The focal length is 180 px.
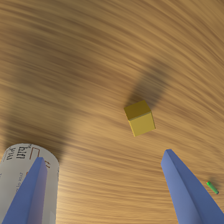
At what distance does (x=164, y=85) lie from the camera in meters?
0.18

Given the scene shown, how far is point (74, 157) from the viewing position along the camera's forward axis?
0.697 ft

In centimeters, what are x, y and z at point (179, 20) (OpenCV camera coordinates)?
(6.3, -8.2, 14.2)

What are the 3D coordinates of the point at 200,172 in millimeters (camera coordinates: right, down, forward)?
(162, 107, 285)

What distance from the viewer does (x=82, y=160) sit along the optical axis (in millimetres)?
217

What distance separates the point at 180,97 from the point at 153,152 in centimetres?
8.3

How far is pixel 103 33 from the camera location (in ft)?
0.46

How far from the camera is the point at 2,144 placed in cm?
18.5

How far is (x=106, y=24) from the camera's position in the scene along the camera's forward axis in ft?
0.45

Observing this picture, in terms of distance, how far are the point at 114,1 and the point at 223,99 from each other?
0.17 metres

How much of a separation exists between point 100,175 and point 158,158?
8.4 centimetres

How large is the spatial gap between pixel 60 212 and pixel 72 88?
0.25m

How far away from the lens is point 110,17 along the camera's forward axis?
0.437 ft

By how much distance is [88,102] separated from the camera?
17.3 cm

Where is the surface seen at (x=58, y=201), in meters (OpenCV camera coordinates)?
(-0.087, 0.151, 0.267)

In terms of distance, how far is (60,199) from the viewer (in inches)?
10.39

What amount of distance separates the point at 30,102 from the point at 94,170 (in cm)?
12.5
